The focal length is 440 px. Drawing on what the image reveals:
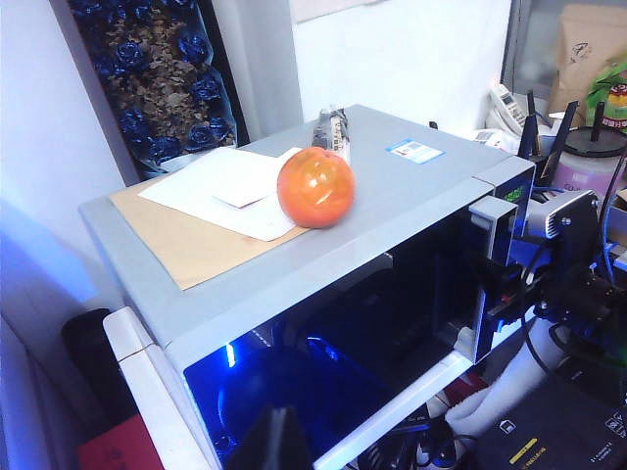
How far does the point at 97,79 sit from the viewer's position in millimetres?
686

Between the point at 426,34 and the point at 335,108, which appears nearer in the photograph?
the point at 335,108

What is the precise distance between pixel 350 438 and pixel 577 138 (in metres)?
0.76

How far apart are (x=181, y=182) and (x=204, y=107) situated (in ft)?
0.87

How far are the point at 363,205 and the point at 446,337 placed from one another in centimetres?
25.5

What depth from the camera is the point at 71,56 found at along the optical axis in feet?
2.44

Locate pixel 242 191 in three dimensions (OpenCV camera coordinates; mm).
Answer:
(-92, -52, 516)

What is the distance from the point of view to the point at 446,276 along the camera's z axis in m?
0.56

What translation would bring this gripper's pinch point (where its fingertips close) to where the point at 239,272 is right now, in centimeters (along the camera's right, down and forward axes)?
(-6.5, -0.5, 30.8)

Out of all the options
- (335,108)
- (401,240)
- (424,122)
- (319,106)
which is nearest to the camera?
(401,240)

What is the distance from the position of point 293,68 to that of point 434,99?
1.284 feet

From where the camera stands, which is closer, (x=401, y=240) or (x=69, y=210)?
(x=401, y=240)

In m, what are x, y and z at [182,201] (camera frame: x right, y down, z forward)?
(-0.160, -0.040, 0.511)

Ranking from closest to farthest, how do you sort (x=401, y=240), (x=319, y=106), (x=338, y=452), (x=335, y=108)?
(x=401, y=240), (x=338, y=452), (x=335, y=108), (x=319, y=106)

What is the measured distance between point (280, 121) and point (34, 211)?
1.598ft

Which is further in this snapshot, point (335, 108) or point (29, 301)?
point (29, 301)

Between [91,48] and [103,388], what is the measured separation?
667 mm

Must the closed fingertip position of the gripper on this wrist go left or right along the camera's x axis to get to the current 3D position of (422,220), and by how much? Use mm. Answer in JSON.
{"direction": "right", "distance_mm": 111}

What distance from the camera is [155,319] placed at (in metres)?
0.37

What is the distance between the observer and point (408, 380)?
593 millimetres

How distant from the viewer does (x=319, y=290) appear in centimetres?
38.0

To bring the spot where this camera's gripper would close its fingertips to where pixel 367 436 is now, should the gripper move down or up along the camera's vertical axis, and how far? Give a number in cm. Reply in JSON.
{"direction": "down", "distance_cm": 21.6}

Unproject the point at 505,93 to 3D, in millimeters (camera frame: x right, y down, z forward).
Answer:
(457, -356, 1116)

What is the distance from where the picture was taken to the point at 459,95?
1073 mm

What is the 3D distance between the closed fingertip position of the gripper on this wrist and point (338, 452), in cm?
50.0

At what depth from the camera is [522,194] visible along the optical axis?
1.748ft

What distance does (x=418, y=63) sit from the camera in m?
0.94
